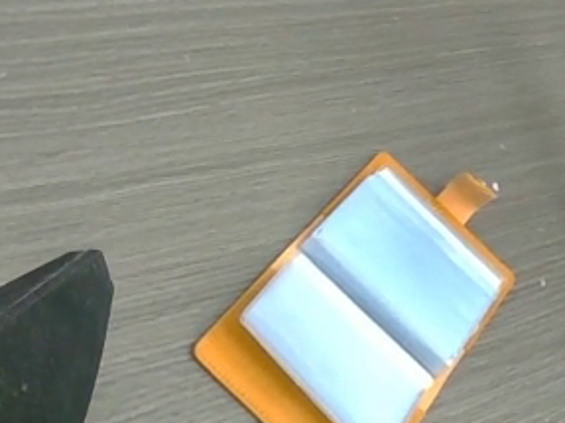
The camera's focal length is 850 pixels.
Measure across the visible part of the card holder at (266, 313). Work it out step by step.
Real size ≈ 10.2 cm
Opposite edges: (300, 235), (449, 375)
Size in the image = √((449 − 300)² + (375 − 235)²) = 204 px
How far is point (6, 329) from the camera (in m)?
0.107
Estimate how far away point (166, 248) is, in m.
0.400
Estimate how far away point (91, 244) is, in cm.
38.6
